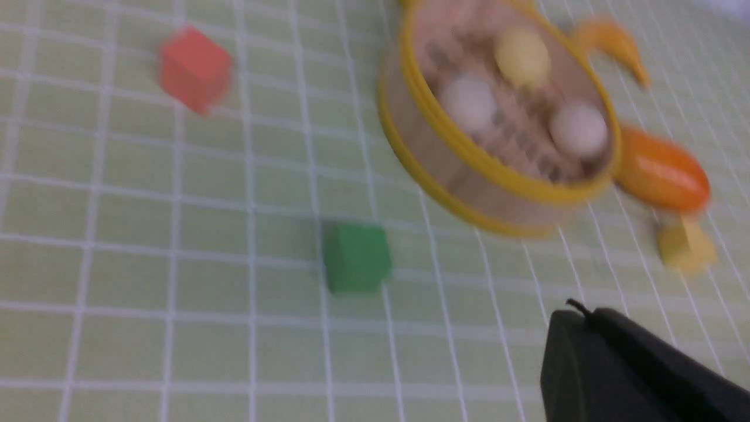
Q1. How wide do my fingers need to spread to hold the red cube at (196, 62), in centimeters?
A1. Close to 5.3 centimeters.

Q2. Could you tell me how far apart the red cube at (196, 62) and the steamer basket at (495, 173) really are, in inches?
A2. 9.1 inches or so.

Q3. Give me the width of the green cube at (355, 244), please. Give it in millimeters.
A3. Somewhere near 47 millimeters.

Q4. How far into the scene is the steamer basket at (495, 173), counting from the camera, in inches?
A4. That's 16.1 inches.

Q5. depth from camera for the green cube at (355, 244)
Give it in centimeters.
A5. I'd say 35.2 centimeters.

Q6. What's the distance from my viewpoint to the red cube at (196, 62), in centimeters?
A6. About 36.7 centimeters from the camera.

